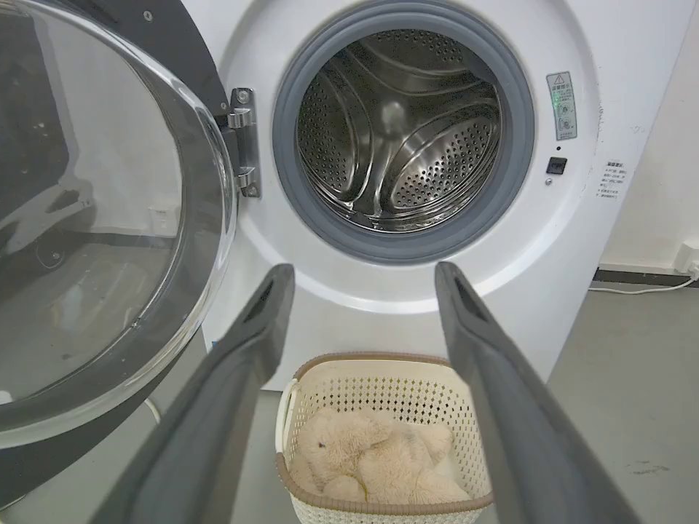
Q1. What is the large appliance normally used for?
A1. It is normally used for washing clothes and other laundry.

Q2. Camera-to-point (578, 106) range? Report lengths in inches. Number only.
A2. 15.8

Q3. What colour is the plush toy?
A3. Light beige.

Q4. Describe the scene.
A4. A white front-loading machine stands with its round door open, showing an empty metal drum. Below it on a grey floor is a basket holding a fluffy plush toy. Two dark gripper fingers reach in from the bottom of the view.

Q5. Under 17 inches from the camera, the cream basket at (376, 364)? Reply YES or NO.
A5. NO

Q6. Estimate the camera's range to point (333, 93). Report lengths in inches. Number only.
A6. 29.3

